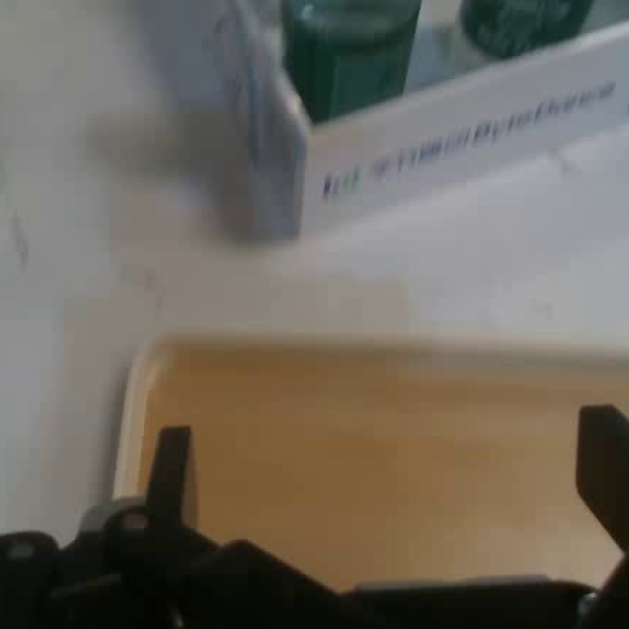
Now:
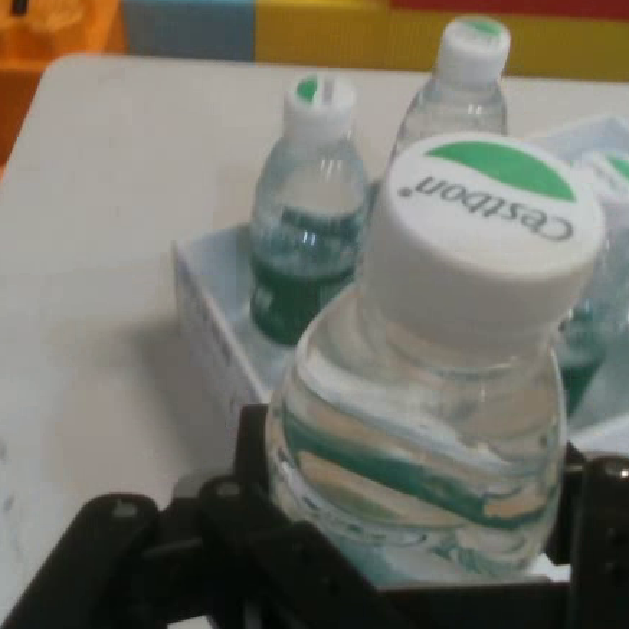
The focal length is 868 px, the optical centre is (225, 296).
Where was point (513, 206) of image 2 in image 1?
out of view
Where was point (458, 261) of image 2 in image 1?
out of view
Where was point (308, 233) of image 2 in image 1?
out of view
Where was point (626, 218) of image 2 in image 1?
out of view
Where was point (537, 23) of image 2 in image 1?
out of view
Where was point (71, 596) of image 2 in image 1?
on the gripper
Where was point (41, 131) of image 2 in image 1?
out of view
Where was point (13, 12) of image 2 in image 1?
out of view
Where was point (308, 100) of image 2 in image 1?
out of view
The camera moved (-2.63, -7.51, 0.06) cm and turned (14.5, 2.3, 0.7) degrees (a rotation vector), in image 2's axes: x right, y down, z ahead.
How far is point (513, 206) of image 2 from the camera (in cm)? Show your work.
In image 1: out of view, so can't triangulate
Estimated depth ≈ 13.2 cm
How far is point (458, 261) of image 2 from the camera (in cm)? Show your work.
In image 1: out of view, so can't triangulate
Estimated depth ≈ 12.4 cm
